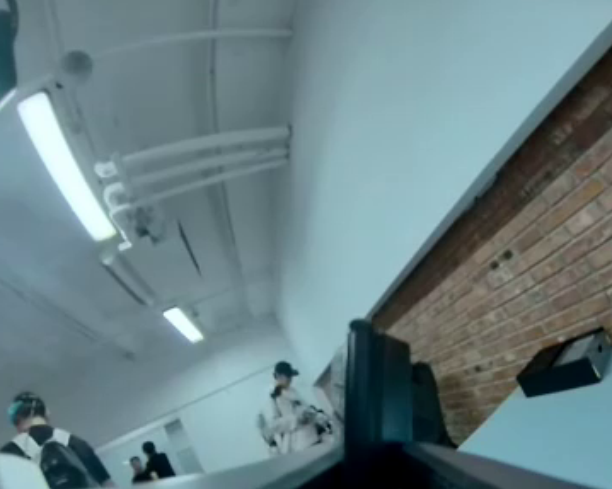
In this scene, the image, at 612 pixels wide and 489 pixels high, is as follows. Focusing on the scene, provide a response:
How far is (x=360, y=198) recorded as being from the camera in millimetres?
1236

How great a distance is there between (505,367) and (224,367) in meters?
4.251

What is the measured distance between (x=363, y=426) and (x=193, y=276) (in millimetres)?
2861

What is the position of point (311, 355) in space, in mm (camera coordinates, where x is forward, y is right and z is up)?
(3106, 15, -1403)

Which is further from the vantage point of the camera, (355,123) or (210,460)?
(210,460)

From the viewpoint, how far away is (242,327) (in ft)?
14.447

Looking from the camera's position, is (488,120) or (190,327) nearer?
(488,120)

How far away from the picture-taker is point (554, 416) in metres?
0.299

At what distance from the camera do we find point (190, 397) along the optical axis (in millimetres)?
3724

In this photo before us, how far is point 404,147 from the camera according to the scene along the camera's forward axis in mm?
891

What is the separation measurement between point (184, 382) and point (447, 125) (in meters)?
4.762

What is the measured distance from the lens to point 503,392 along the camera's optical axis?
0.722m

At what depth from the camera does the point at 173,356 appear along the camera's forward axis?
13.427 ft

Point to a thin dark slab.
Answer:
[374, 447]

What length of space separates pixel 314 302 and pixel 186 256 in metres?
1.242

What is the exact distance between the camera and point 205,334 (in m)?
4.149

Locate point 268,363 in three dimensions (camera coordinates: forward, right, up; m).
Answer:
(4.041, -0.707, -1.933)

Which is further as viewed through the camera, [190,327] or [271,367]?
[271,367]
